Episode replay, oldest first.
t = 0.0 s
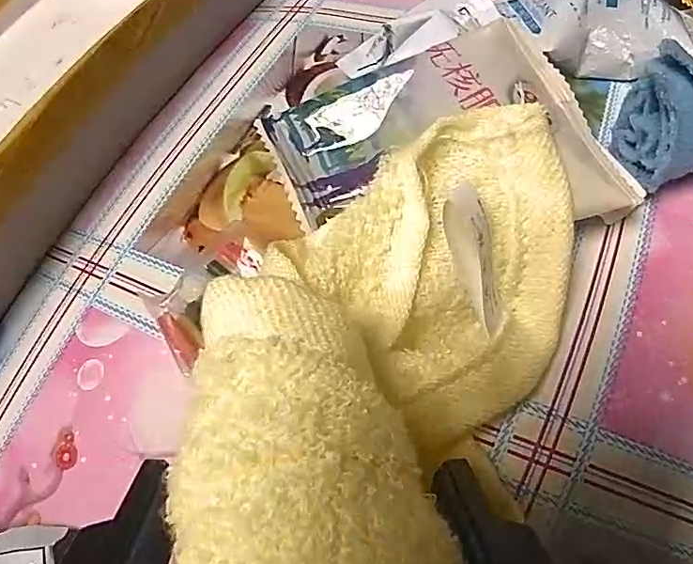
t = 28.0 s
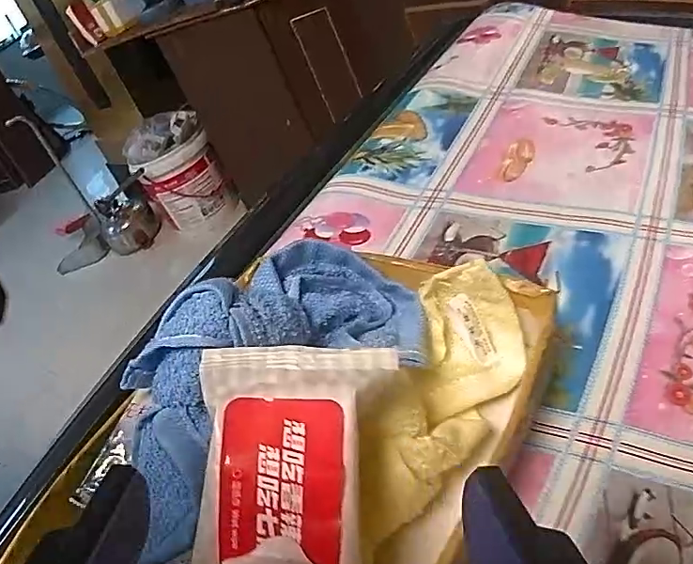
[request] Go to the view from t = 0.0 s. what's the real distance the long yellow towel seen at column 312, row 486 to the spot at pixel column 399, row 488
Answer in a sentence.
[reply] The distance is about 1.4 centimeters.
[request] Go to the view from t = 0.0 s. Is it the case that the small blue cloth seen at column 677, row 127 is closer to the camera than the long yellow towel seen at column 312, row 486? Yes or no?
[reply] no
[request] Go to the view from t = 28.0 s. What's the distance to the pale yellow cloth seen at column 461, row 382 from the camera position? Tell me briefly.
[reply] Approximately 24.9 centimeters.
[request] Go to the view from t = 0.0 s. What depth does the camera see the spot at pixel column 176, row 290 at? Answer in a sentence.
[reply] It's 16.8 centimeters away.
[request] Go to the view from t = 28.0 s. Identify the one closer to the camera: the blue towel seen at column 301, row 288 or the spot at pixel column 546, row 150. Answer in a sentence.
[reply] It looks like the blue towel seen at column 301, row 288 is nearer.
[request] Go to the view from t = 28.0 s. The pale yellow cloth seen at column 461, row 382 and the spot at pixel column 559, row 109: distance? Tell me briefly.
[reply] About 27.7 centimeters.
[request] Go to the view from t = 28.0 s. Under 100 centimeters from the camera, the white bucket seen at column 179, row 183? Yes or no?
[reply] no
